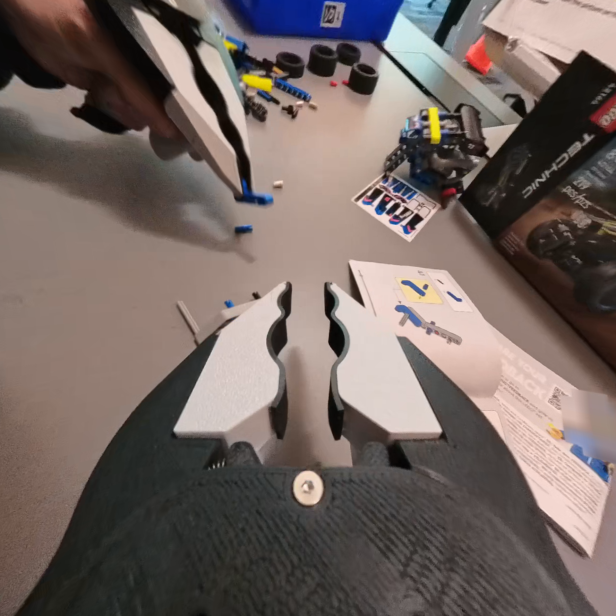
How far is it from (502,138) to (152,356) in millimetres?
563

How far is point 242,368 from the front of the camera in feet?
0.26

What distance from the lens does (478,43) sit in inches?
93.45

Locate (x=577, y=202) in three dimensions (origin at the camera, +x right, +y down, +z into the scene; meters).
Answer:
(0.230, -0.090, 0.221)

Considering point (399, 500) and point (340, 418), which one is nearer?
point (399, 500)

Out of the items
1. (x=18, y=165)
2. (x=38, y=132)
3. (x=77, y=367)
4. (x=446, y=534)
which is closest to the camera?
(x=446, y=534)

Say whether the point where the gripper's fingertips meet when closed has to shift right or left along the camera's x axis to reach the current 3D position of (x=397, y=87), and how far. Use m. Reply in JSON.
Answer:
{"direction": "right", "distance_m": 0.149}

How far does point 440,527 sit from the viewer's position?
0.147 ft

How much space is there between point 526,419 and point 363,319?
19.4 centimetres

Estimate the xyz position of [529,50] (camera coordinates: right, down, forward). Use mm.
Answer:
(240, -279, 280)

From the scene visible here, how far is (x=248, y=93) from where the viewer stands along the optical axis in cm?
33.8

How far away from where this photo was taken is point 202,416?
0.07m

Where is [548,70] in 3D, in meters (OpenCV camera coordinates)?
(0.251, -0.247, 0.270)

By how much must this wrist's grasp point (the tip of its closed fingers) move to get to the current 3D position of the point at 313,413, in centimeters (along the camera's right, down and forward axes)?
(0.4, 8.7, 2.5)

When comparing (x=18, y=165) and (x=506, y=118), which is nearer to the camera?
(x=18, y=165)

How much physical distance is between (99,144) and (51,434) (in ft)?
0.85

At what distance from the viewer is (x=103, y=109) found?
202mm

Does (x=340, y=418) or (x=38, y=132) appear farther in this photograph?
(x=38, y=132)

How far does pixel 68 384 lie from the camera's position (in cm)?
15.9

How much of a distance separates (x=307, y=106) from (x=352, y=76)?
10.3cm

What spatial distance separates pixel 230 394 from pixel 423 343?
6.30 inches

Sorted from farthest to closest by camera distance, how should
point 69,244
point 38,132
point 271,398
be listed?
point 38,132 > point 69,244 > point 271,398

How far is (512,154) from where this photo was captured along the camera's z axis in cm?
25.1

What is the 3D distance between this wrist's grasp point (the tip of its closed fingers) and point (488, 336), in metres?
0.16

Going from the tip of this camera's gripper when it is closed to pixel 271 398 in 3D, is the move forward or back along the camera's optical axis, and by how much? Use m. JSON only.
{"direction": "back", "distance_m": 0.082}

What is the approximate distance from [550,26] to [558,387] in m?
0.38

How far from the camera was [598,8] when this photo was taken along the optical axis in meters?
0.26
